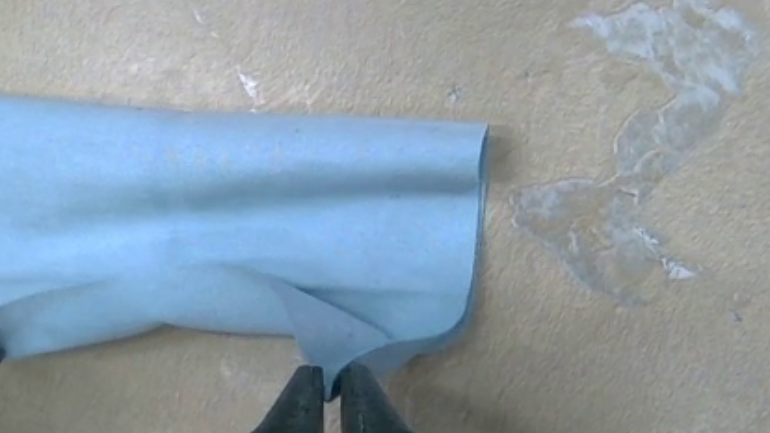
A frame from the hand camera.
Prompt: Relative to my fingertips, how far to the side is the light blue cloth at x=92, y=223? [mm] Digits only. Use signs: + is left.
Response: +58

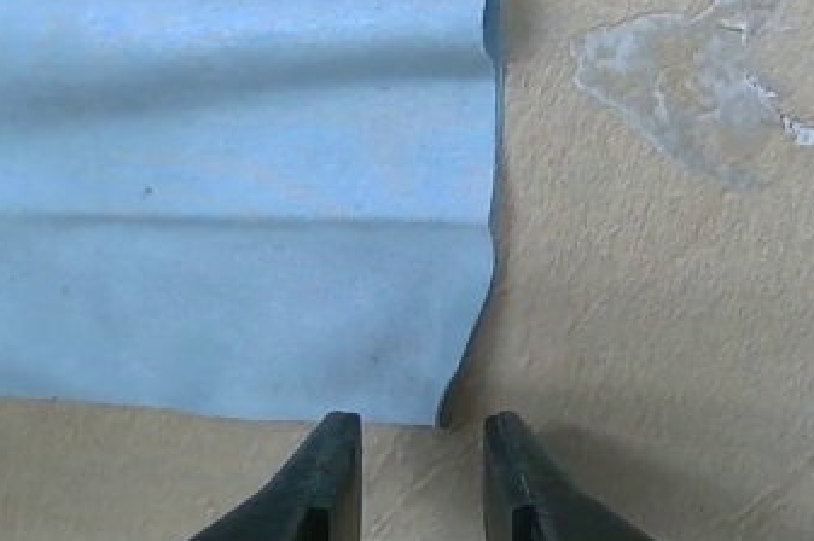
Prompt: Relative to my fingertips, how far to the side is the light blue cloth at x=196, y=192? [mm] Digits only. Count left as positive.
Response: +38

